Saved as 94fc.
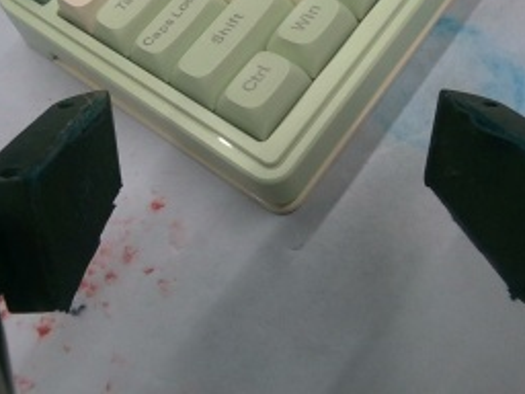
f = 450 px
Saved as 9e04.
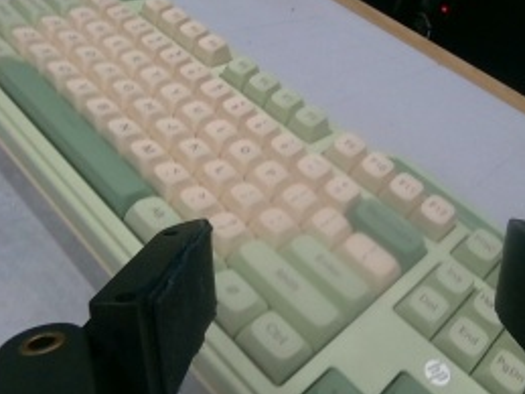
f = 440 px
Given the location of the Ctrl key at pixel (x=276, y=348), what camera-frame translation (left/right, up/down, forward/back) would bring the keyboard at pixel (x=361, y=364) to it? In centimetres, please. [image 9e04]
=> 3.0 cm left, then 0.9 cm up, then 1.1 cm back
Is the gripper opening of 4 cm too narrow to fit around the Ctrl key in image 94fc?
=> Nope
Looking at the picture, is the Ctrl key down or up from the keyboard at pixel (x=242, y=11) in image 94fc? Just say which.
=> Down
